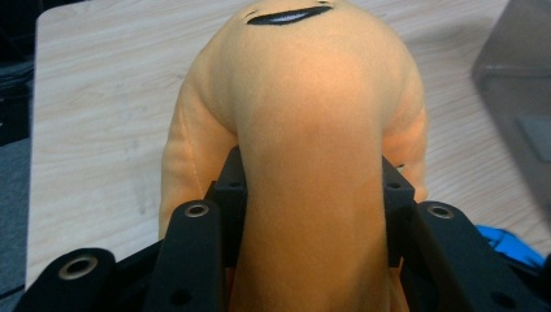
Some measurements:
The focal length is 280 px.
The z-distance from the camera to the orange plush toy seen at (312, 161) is 7.4 cm.
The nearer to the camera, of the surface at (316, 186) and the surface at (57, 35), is the surface at (316, 186).
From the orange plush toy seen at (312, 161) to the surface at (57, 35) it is 40.9 cm.
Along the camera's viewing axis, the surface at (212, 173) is 11.7 cm out.
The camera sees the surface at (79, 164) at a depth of 23.8 cm.
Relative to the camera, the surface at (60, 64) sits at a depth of 31.0 cm.
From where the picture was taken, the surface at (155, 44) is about 32.8 cm away.
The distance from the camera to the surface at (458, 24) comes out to 34.4 cm.
